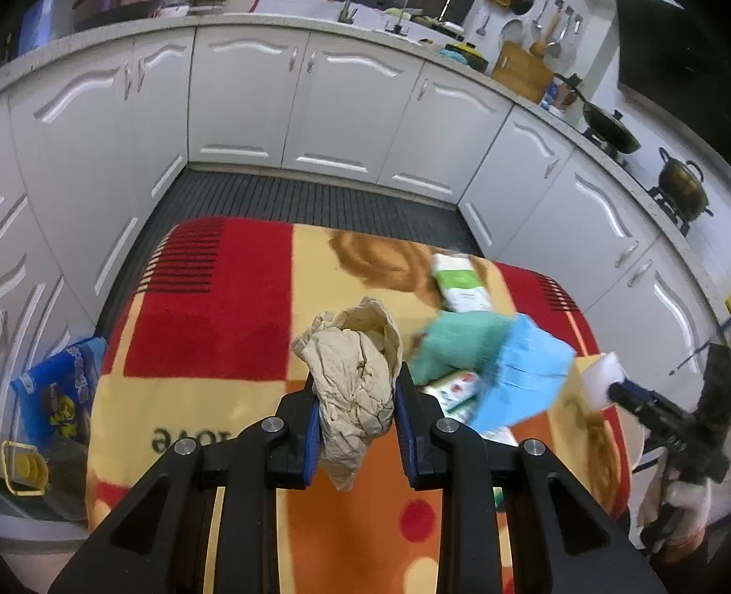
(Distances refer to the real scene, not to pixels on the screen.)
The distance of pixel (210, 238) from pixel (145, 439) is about 19cm.
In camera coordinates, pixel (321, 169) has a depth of 124cm.
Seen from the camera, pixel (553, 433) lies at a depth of 23cm.
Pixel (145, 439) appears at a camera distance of 13cm.
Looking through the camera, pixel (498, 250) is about 116cm away.
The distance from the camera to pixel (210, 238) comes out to 25cm.
